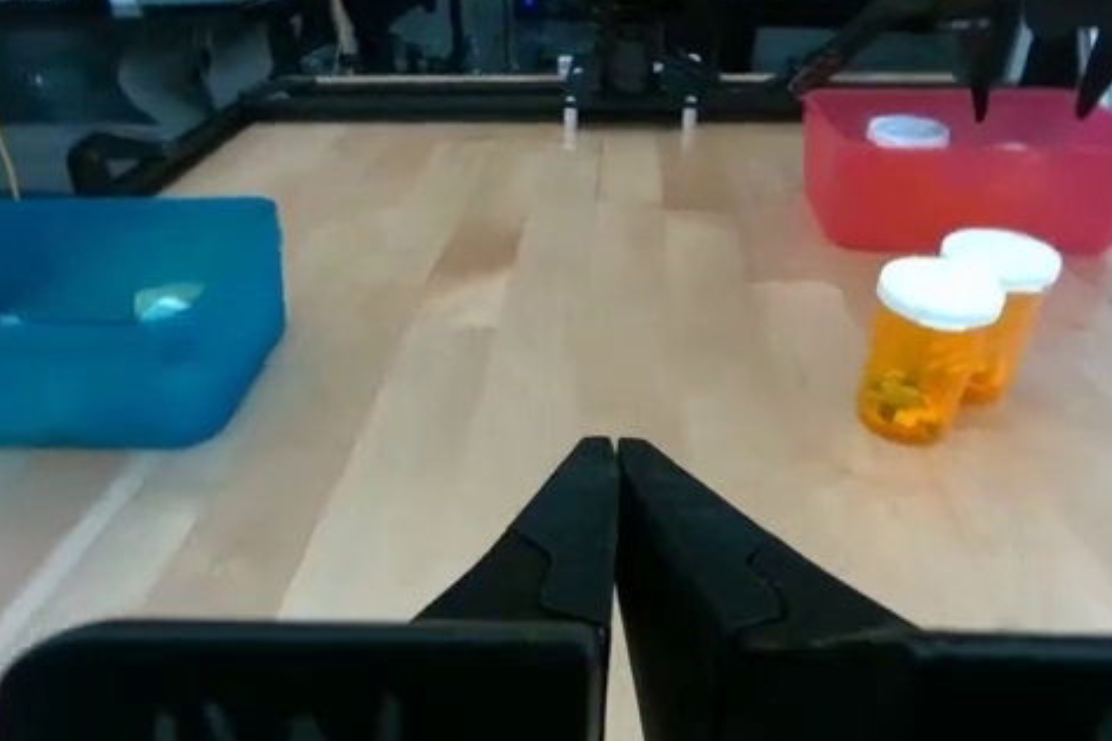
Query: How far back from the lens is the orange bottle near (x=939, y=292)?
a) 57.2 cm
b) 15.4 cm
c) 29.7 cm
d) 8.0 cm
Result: c
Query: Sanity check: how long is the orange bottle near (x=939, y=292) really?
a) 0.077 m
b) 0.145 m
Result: a
